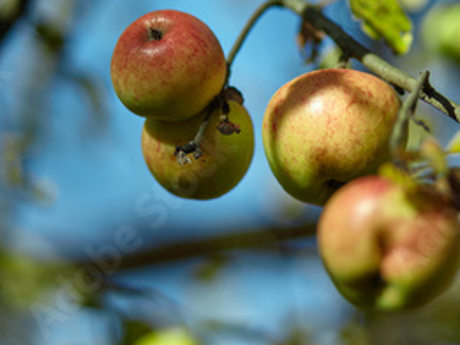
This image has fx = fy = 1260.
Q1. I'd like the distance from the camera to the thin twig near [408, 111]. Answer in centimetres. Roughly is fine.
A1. 51 centimetres.

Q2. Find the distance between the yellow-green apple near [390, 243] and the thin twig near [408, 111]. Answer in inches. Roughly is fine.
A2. 2 inches.

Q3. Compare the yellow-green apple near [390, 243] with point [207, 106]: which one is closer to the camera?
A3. The yellow-green apple near [390, 243].

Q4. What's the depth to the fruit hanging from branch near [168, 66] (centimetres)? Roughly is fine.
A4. 58 centimetres.

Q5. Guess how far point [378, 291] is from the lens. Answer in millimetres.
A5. 535 millimetres.

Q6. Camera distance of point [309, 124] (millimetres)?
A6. 585 millimetres.

